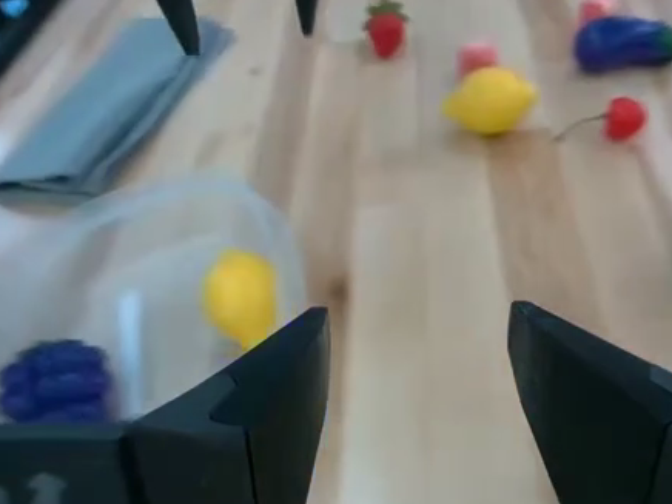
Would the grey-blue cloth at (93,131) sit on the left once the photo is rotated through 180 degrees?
no

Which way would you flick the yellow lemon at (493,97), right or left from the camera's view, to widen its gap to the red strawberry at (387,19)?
right

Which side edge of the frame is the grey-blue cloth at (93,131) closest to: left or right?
left

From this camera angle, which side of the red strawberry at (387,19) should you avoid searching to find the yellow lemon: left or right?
left

